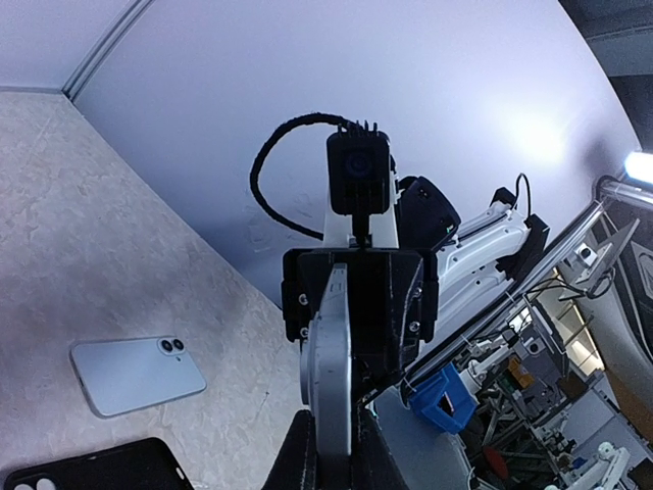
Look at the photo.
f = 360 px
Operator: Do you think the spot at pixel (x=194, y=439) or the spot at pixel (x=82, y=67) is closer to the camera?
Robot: Between the spot at pixel (x=194, y=439) and the spot at pixel (x=82, y=67), the lens is nearest to the spot at pixel (x=194, y=439).
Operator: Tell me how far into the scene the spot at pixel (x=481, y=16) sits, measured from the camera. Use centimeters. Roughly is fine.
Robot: Seen from the camera, the spot at pixel (x=481, y=16) lies at a depth of 58 centimeters.
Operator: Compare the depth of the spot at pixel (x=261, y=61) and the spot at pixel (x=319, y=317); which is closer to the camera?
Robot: From the camera's viewpoint, the closer of the spot at pixel (x=261, y=61) and the spot at pixel (x=319, y=317) is the spot at pixel (x=319, y=317).
